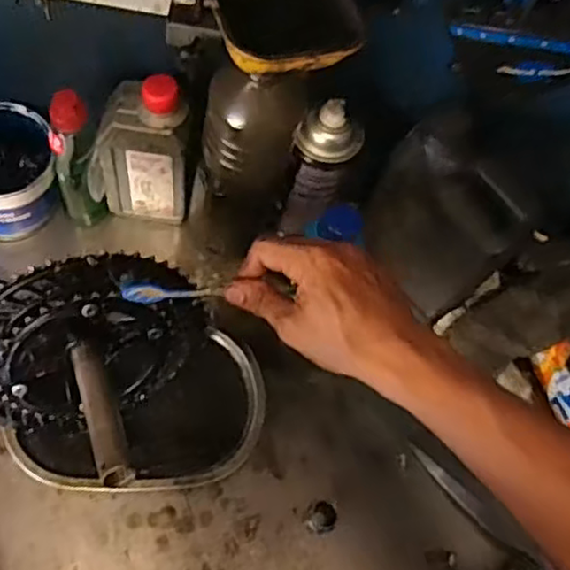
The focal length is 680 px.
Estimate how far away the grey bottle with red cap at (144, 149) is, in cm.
63.5
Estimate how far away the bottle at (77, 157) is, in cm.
64.2
